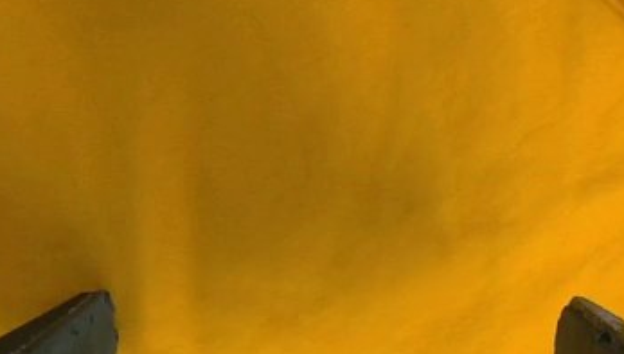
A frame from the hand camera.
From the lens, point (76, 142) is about 14.1 centimetres away.
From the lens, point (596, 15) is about 16.7 centimetres away.
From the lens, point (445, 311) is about 18.0 centimetres away.
